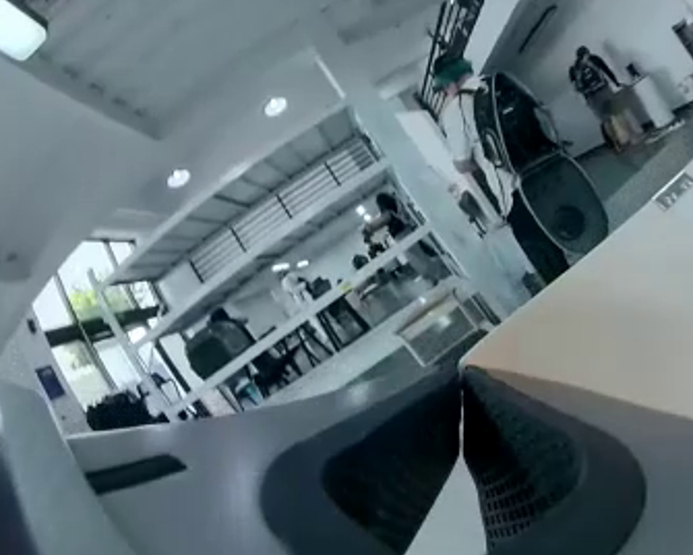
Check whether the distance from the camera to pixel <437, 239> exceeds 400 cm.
no

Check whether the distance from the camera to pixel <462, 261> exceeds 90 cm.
yes

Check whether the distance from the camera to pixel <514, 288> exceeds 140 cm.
yes

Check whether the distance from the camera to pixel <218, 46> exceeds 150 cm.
yes

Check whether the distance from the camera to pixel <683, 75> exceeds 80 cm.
yes

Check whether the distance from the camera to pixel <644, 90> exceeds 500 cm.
no

